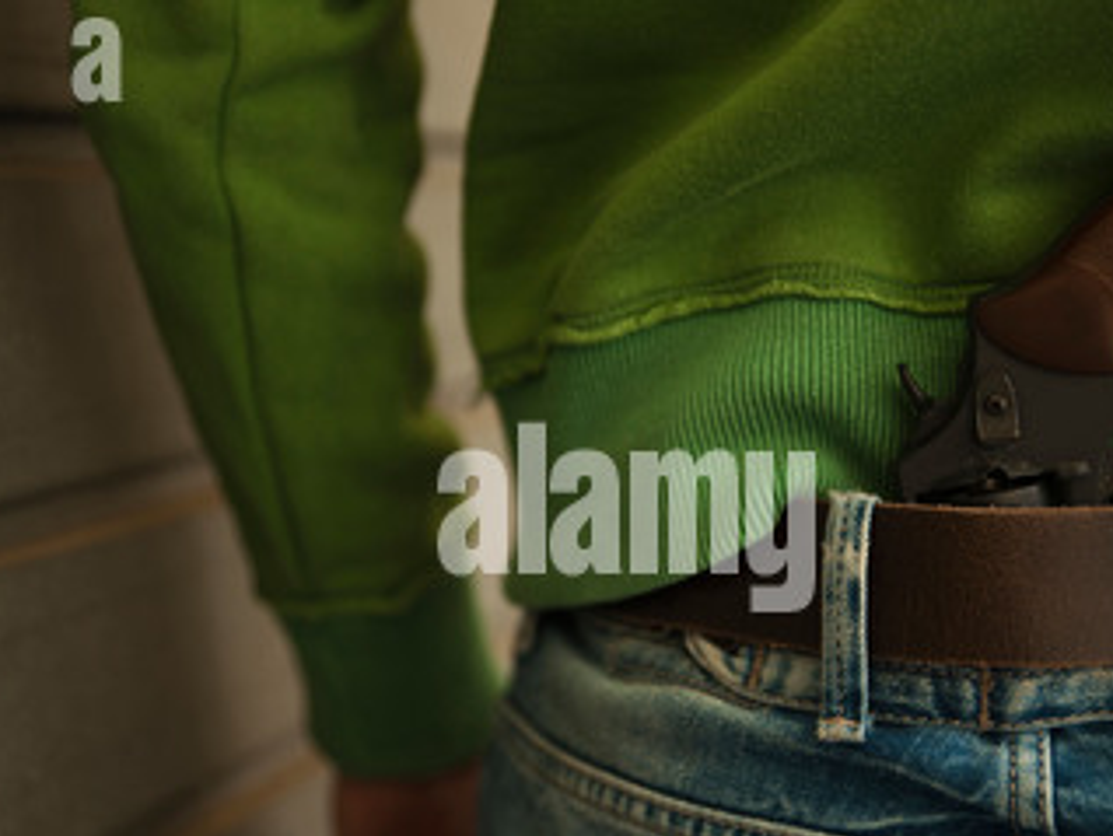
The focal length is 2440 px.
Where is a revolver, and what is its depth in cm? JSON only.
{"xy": [1086, 330], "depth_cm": 62.6}
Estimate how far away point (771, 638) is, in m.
0.63
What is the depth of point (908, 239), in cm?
64.9
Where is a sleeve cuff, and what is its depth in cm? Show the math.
Position in the image: (400, 683)
Edges: (309, 694), (498, 673)
Size in the image = sqrt((498 - 309)**2 + (694 - 673)**2) = 190 px
True size ~ 6.7 cm
Depth = focal length * true size / size in the image = 2440 * 6.7 / 190 = 86.0 cm
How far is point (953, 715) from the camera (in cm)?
61.5
